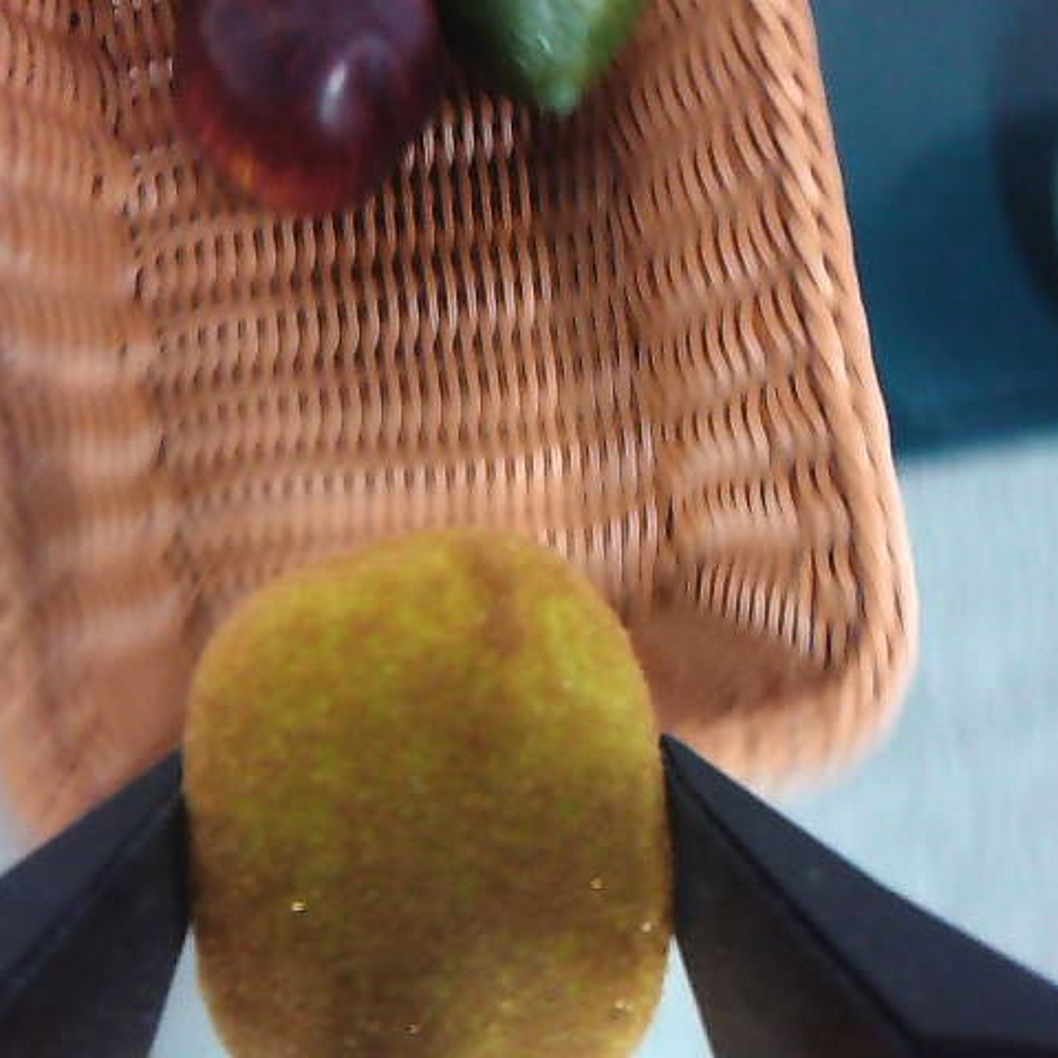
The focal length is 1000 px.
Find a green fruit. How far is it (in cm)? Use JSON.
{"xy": [426, 781], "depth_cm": 10.1}
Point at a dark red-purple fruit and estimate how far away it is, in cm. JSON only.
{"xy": [305, 93], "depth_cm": 21.2}
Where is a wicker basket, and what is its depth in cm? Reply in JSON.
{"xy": [583, 336], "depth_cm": 26.7}
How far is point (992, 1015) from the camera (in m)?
0.069
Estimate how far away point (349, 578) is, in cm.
11.0
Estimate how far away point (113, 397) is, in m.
0.247
